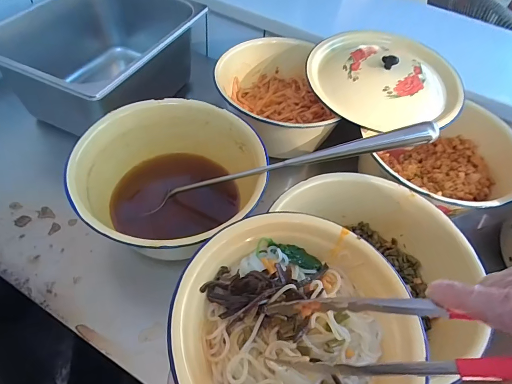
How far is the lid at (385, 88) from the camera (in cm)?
53.1
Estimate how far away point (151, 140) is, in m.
0.41
